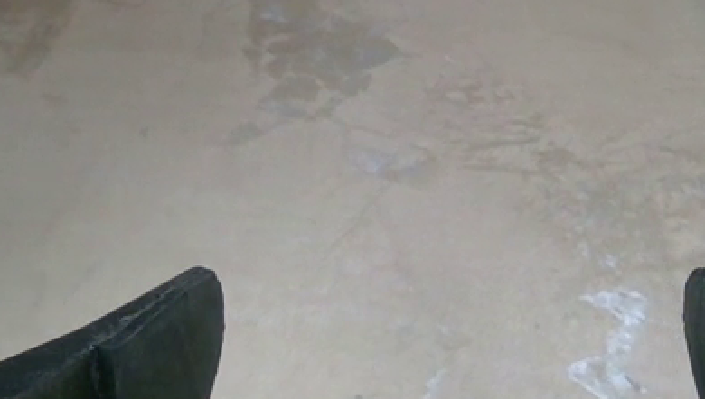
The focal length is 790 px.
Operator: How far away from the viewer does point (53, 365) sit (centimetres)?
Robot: It's roughly 10.1 centimetres from the lens.
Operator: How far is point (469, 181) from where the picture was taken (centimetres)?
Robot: Approximately 42.5 centimetres.
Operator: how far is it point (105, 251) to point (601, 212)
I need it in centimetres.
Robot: About 27.0 centimetres apart.
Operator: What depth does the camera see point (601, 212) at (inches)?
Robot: The camera is 15.7 inches from point (601, 212).
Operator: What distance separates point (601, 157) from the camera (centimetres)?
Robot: Looks like 41.4 centimetres.
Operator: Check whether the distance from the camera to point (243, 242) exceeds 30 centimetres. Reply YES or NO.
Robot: YES
